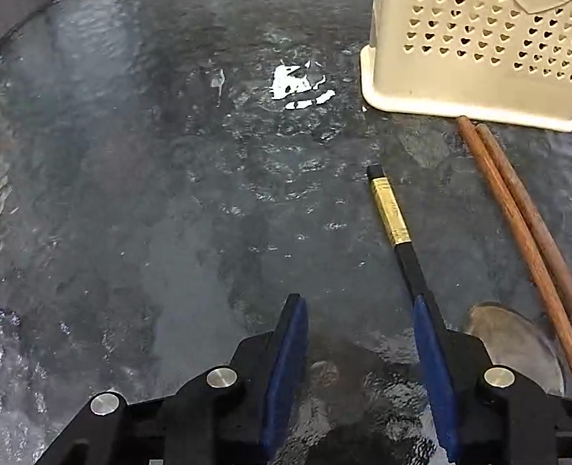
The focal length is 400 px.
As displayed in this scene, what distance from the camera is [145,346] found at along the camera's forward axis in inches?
5.37

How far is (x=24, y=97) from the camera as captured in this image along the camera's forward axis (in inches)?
8.65

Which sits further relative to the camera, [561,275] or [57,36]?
[57,36]

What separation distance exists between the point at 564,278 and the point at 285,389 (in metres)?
0.13

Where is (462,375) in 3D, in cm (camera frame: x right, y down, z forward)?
(3.8, 3.3, 7.9)

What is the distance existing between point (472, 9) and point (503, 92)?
0.05m

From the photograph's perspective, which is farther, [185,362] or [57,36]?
[57,36]

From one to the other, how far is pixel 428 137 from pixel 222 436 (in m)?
0.17

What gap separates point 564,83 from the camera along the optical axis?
0.16m

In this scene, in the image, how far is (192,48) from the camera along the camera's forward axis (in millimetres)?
235

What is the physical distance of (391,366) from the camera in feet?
0.42

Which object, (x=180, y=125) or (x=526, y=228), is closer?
(x=526, y=228)

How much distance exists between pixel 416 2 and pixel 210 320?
0.15 meters

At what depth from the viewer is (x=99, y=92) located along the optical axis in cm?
21.5

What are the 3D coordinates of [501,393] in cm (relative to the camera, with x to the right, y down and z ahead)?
(4.1, 3.4, 6.8)

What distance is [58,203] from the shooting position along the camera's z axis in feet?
0.56

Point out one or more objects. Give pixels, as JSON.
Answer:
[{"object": "glass table", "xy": [103, 152]}]

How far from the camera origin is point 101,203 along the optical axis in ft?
0.56
